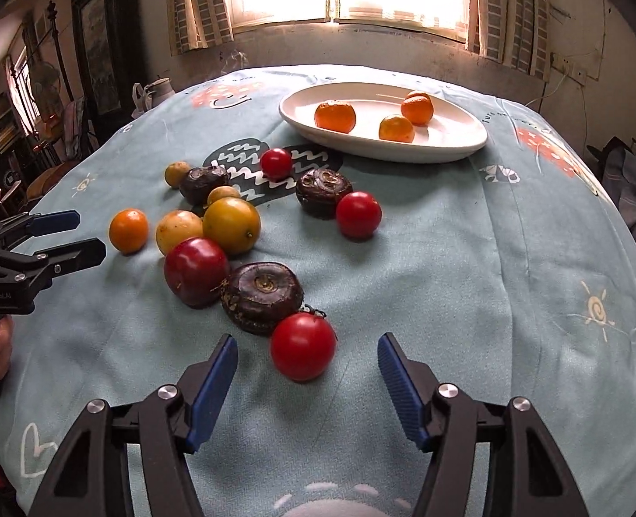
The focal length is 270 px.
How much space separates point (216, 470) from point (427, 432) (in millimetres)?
96

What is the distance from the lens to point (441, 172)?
0.226 metres

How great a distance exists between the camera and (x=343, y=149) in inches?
9.25

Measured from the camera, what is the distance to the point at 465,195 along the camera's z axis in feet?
0.657

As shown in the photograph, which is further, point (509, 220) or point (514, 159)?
point (514, 159)

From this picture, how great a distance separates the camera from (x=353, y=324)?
13.8 centimetres

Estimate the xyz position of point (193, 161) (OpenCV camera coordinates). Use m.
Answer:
(-0.139, -0.111, 0.267)

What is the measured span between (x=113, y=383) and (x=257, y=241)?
0.456 ft

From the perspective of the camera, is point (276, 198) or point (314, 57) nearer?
point (276, 198)

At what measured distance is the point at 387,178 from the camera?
0.752ft

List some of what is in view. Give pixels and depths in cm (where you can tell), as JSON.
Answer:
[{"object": "white oval plate", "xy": [453, 142]}, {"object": "dark red plum", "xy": [196, 271], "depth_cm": 13.5}, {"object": "orange fruit", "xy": [128, 231], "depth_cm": 17.1}]

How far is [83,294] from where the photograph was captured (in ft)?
0.515

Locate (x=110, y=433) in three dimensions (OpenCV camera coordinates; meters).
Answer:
(-0.062, 0.052, 0.049)

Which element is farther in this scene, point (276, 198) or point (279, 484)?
point (276, 198)

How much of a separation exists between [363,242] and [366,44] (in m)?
1.103

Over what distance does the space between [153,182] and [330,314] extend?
24.3 cm

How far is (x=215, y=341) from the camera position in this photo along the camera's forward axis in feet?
0.439

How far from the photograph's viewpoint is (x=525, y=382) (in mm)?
101
